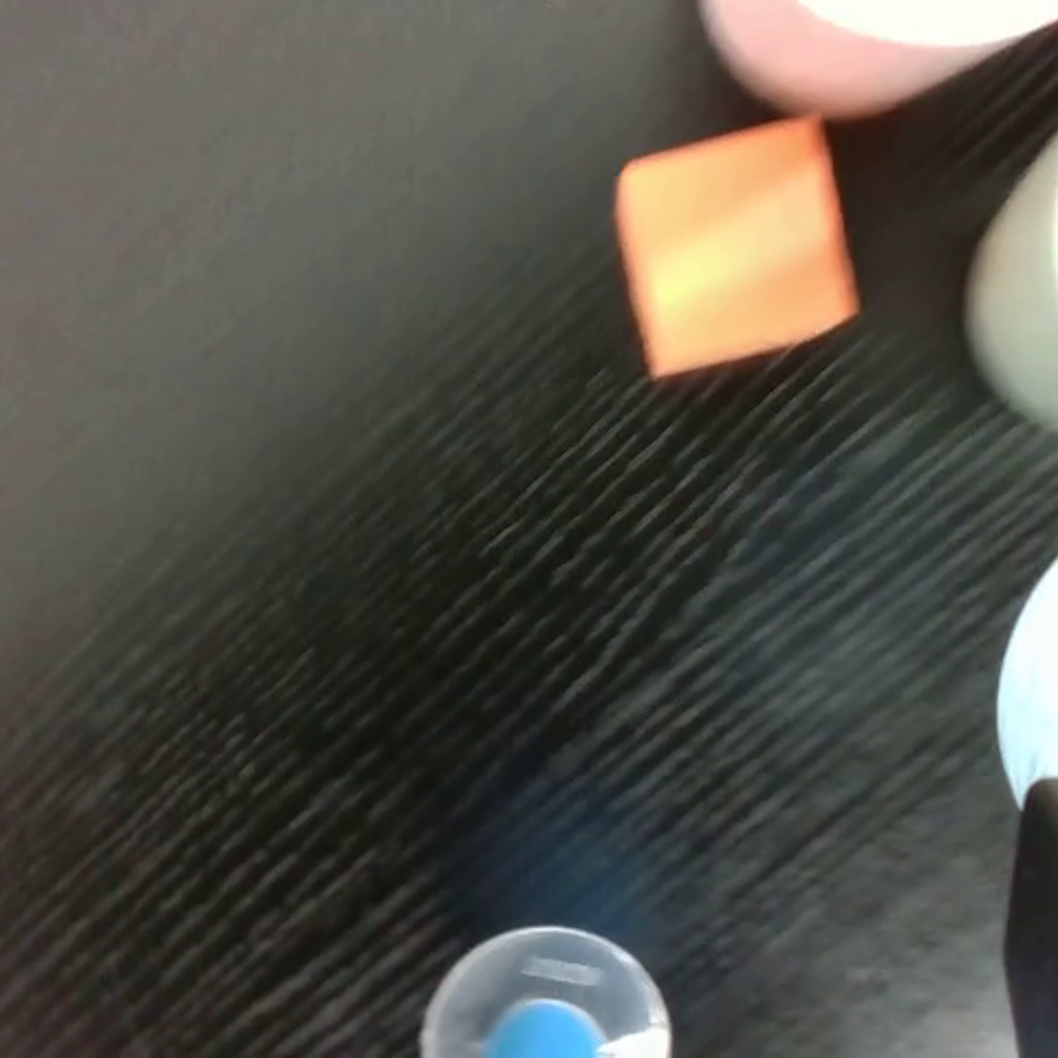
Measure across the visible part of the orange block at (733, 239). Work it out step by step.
True span ≈ 4.5 cm
Edge pixels: (709, 140), (762, 354)
Span in pixels = √((762 − 709)² + (354 − 140)²) = 220 px
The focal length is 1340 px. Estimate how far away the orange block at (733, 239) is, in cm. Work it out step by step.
Distance = focal length × true span / span in pixels = 1340 × 4.5 / 220 = 27.4 cm
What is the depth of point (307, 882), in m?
0.299
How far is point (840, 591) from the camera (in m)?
0.303
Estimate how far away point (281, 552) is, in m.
0.299
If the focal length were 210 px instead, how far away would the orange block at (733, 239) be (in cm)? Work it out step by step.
Distance = focal length × true span / span in pixels = 210 × 4.5 / 220 = 4.3 cm
